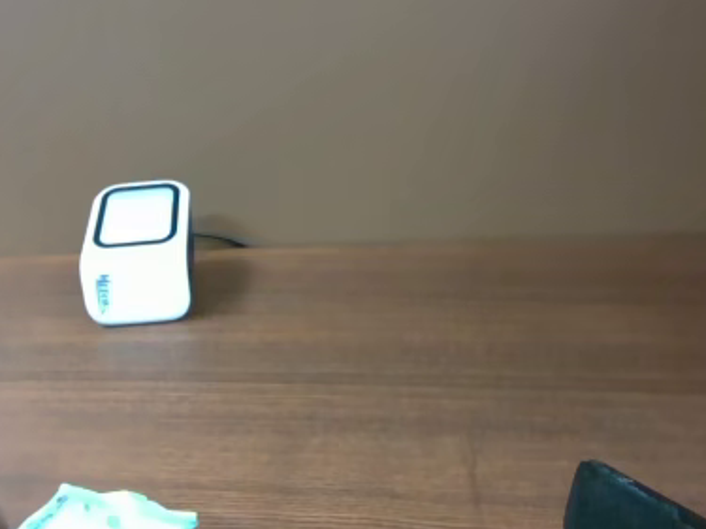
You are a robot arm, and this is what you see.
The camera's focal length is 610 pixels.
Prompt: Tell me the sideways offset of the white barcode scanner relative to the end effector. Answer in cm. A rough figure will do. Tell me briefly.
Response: For the white barcode scanner: 12cm to the left.

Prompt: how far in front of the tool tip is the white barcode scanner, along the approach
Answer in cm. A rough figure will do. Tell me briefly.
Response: The white barcode scanner: 38cm.

